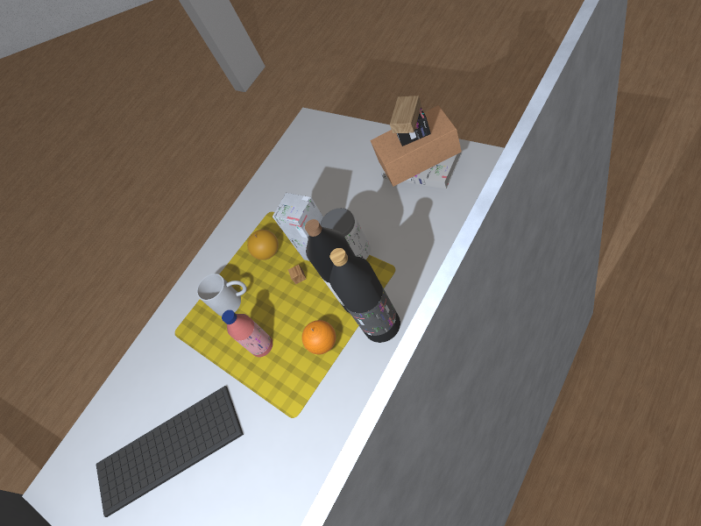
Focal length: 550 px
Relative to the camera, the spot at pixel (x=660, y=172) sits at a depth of two hundred fourteen centimetres.
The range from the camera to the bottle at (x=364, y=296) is one hundred seven centimetres.
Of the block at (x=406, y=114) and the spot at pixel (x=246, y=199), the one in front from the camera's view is the block at (x=406, y=114).
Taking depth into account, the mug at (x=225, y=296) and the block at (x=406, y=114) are sixty-two centimetres apart.
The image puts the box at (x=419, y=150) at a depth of one hundred thirty-six centimetres.
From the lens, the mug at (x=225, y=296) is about one hundred thirty-six centimetres away.
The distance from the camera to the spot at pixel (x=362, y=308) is one hundred ten centimetres.
